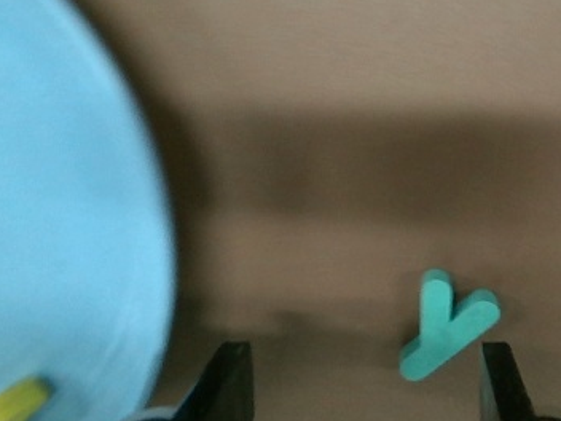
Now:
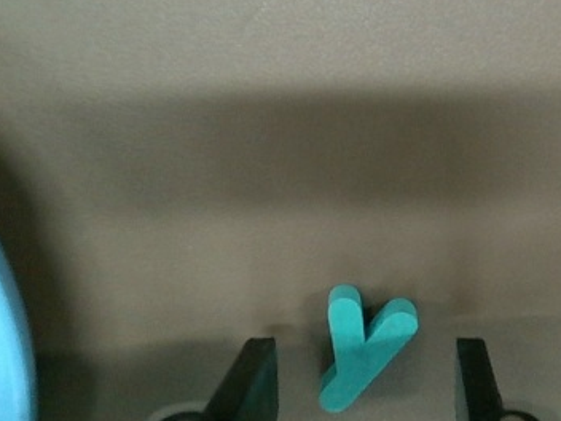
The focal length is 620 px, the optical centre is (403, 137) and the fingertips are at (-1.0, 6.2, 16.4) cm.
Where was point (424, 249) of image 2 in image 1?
[510, 249]
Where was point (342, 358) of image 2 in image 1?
[426, 333]
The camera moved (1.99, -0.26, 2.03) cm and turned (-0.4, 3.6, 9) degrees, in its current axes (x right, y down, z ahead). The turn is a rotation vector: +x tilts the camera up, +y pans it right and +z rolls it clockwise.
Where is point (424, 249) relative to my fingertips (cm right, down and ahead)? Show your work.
In image 1: (510, 249)
Lens distortion: small
With the camera's turn undone = (510, 249) rotated by (0.4, -3.6, -9) degrees = (486, 229)
Disparity in x = 486 - 424 = 62 px
Pixels from centre = 486 - 403 = 83 px
Depth = (focal length * move right - pixels from centre * move ahead) / disparity = (620 * 1.99 - 83 * 2.03) / 62 = (1233.8 - 168.49) / 62 = 1065.31 / 62 = 17.2 cm
Right of the camera = (x - centre x) * depth / focal length = (424 - 403) * 17.2 / 620 = 0.6 cm
Down from the camera = (y - centre y) * depth / focal length = (249 - 137) * 17.2 / 620 = 3.1 cm
From the fingertips = (right, down, depth) - fingertips = (0.6, 3.1, 17.2) - (-1.0, 6.2, 16.4) = (1.6, -3.1, 0.8) cm
Between the fingers? no
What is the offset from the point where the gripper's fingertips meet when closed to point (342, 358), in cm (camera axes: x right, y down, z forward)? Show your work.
In image 1: (426, 333)
Lens distortion: small
With the camera's turn undone = (426, 333) rotated by (0.4, -3.6, -9) degrees = (417, 325)
Disparity in x = 417 - 342 = 75 px
Pixels from centre = 417 - 403 = 14 px
Depth = (focal length * move right - pixels from centre * move ahead) / disparity = (620 * 1.99 - 14 * 2.03) / 75 = (1233.8 - 28.42) / 75 = 1205.38 / 75 = 16.1 cm
Right of the camera = (x - centre x) * depth / focal length = (342 - 403) * 16.1 / 620 = -1.6 cm
Down from the camera = (y - centre y) * depth / focal length = (358 - 137) * 16.1 / 620 = 5.7 cm
From the fingertips = (right, down, depth) - fingertips = (-1.6, 5.7, 16.1) - (-1.0, 6.2, 16.4) = (-0.6, -0.5, -0.3) cm
Between the fingers? yes
